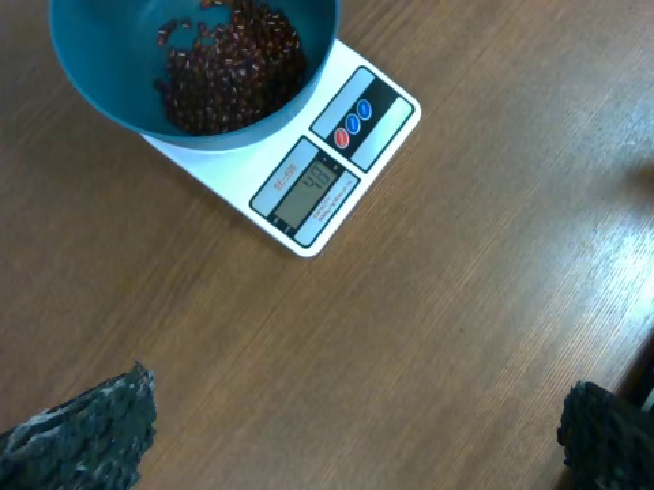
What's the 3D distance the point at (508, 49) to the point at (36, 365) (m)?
about 0.448 meters
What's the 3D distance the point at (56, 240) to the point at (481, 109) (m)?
about 0.351 meters
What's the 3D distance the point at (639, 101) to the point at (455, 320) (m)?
about 0.248 meters
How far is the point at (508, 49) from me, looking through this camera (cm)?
about 36.5 centimeters
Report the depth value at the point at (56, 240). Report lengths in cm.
about 35.4 centimeters
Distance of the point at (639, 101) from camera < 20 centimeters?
no
